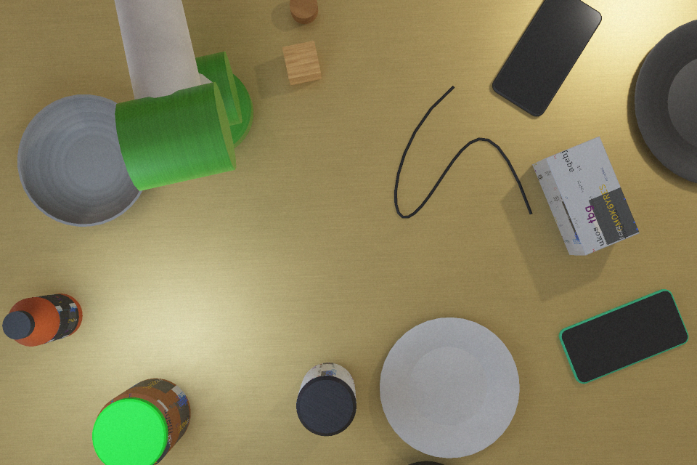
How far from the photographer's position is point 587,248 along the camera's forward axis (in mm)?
1010

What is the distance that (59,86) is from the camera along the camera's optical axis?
1084 millimetres

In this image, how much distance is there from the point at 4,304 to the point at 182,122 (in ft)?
1.546

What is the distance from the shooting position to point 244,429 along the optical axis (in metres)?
1.076

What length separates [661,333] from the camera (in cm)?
107.4

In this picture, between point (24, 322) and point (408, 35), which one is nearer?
point (24, 322)

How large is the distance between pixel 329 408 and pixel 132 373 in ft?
0.895

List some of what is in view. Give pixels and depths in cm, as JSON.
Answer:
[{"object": "phone", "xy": [624, 336], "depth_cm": 107.4}, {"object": "jar", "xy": [141, 423], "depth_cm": 93.7}]

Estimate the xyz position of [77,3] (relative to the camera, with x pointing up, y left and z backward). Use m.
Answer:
(0.283, 0.335, -1.087)

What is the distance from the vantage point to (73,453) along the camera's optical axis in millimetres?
1074

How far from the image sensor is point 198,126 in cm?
74.6

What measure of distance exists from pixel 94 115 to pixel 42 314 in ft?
0.841

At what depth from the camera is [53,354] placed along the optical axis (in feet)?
3.533

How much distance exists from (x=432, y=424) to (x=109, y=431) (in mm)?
382

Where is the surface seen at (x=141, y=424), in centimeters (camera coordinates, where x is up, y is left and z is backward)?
(-20.5, 22.1, -93.7)

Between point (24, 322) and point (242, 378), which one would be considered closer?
point (24, 322)

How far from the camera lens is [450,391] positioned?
107.5 centimetres
